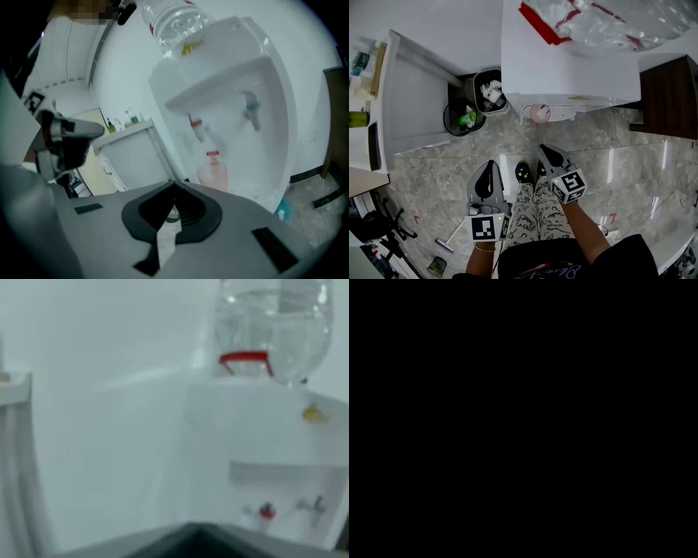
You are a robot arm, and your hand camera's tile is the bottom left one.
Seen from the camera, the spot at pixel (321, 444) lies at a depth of 25.6 cm.
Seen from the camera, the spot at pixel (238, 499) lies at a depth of 28.9 cm.
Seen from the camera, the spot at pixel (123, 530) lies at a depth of 60.8 cm.
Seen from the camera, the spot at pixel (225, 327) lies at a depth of 35.9 cm.
